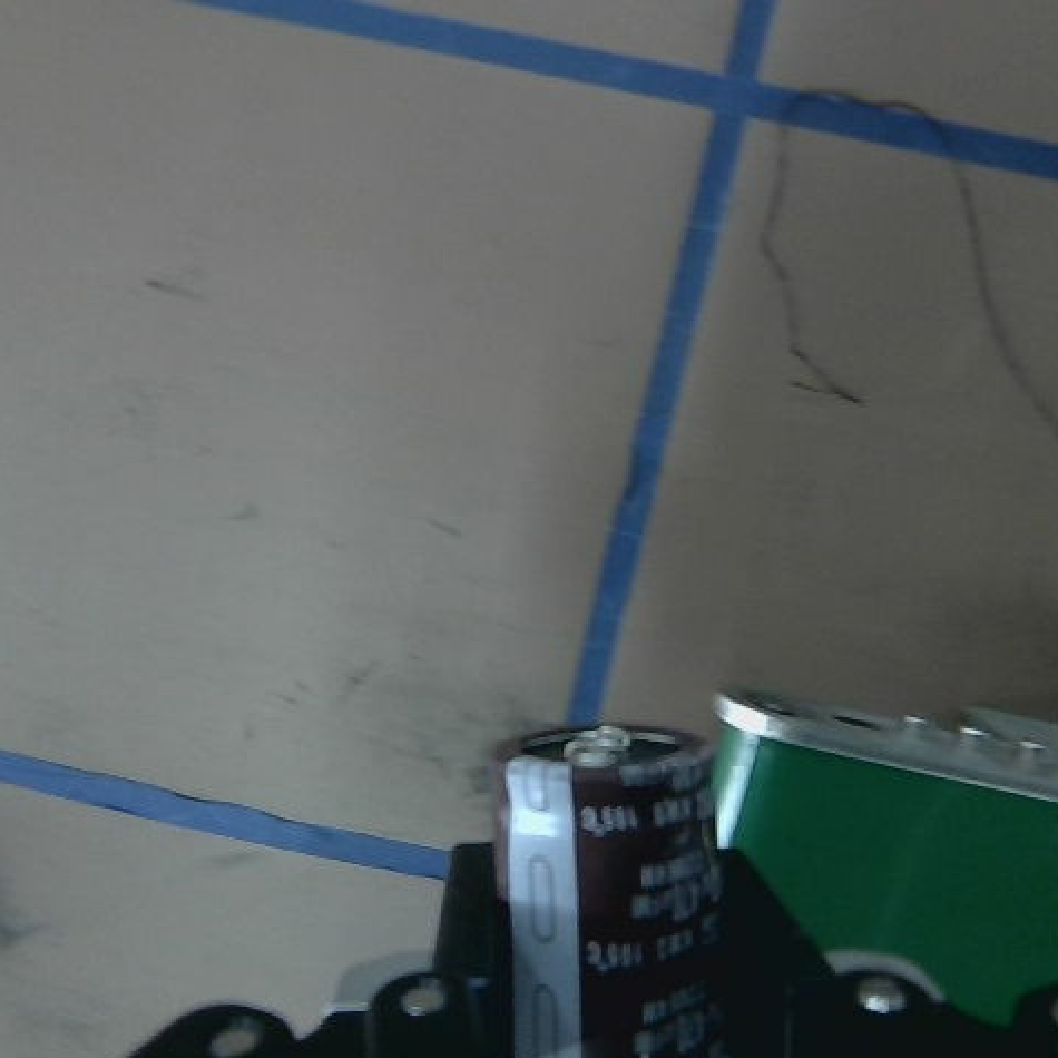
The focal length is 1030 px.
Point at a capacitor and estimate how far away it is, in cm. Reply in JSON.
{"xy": [606, 840], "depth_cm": 12.5}
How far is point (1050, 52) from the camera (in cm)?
28.9
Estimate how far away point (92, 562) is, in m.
0.313
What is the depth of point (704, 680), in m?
0.311
